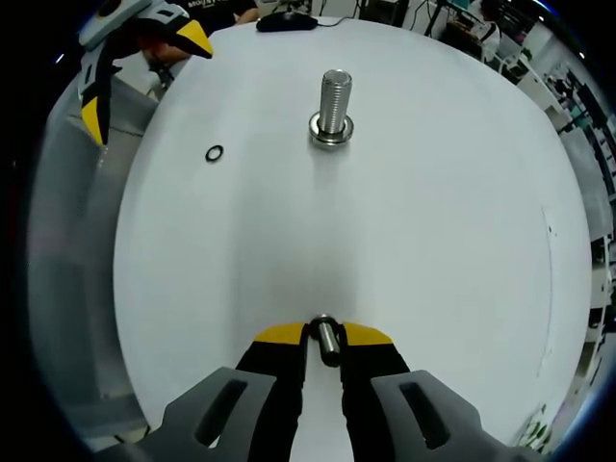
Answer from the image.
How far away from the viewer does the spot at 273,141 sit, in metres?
I'd say 0.158 m.
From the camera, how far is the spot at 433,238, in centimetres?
It's roughly 14.5 cm from the lens.
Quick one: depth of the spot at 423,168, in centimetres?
Approximately 15.7 cm.
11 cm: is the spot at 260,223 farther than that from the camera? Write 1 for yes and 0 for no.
1
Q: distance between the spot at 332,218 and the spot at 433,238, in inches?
It comes to 3.3 in.
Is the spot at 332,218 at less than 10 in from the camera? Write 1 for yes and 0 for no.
1
